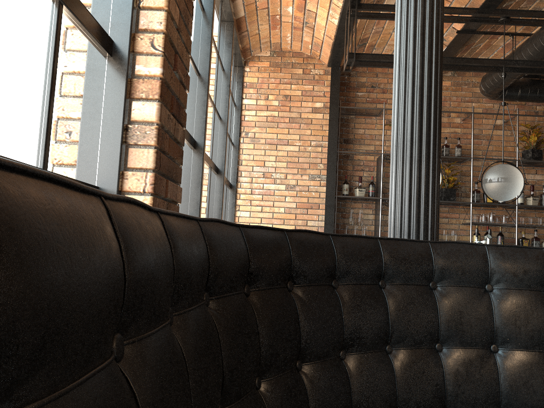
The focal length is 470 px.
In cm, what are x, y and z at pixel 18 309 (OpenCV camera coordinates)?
(-13, 5, 23)

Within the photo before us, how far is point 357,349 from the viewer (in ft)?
3.92

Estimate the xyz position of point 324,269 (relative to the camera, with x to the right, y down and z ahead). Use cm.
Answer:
(13, 16, 117)

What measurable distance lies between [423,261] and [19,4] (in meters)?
1.28

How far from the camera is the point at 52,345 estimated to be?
0.26 m

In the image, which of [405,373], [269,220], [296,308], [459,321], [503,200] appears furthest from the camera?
[269,220]

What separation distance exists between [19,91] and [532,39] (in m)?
4.71

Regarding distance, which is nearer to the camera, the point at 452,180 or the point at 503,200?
the point at 503,200

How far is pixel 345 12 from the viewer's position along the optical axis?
182 inches

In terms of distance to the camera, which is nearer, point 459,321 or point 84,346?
point 84,346

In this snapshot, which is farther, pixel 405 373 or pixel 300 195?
pixel 300 195

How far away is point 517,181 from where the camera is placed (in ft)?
13.6

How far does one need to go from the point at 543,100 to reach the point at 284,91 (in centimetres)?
317

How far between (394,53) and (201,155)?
181 centimetres

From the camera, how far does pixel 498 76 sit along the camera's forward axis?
5.22 meters

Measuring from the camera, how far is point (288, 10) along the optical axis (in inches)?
200

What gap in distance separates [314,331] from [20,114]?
3.03 feet

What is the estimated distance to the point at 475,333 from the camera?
135cm

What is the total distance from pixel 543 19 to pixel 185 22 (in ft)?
12.8

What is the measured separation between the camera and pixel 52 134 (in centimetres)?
139

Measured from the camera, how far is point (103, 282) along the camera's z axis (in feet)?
1.08

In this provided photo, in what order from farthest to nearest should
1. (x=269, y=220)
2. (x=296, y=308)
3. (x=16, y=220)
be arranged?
(x=269, y=220) > (x=296, y=308) > (x=16, y=220)

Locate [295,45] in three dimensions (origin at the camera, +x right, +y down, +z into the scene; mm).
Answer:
(299, -2001, 5963)
